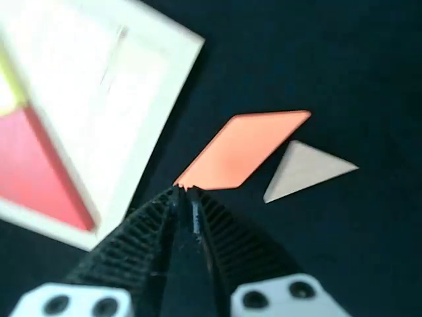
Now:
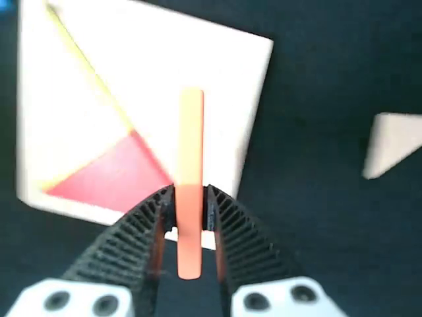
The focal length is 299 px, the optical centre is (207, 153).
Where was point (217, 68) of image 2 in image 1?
[143, 63]
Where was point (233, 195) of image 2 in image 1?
hidden
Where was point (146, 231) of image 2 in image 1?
on the gripper
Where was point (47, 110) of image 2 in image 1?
out of view
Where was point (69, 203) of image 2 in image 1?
out of view
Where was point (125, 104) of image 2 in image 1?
[28, 74]
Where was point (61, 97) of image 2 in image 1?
out of view
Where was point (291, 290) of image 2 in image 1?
on the gripper
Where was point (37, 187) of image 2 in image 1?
out of view
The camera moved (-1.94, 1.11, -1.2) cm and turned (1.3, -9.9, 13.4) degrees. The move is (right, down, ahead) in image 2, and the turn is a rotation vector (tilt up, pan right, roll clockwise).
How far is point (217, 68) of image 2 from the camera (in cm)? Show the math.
Same point in image 1: (143, 63)
Lens distortion: small
Corrected for the turn = (143, 63) rotated by (-1.3, 9.9, -13.4) degrees = (178, 83)
Disparity in x = 178 - 217 = -39 px
Pixels from centre = 178 - 207 = -29 px
Depth = (focal length * move right - pixels from centre * move ahead) / disparity = (299 * (-1.94) - (-29) * (-1.2)) / (-39) = (-580.06 - 34.8) / (-39) = -614.86 / (-39) = 15.8 cm
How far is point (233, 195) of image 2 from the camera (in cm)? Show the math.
Same point in image 1: hidden, so can't triangulate
Depth by eye ≈ 18.0 cm
